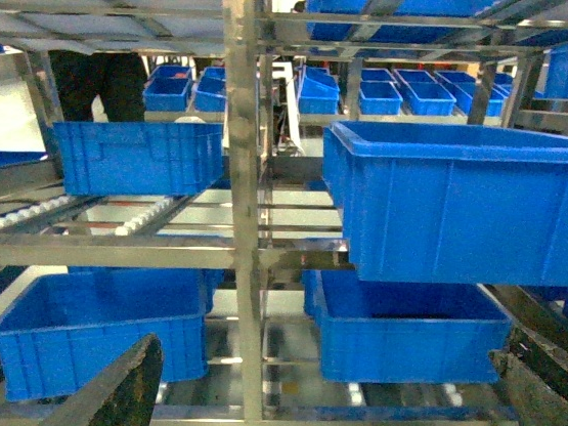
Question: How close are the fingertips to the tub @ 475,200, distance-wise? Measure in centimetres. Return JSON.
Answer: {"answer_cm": 43.9}

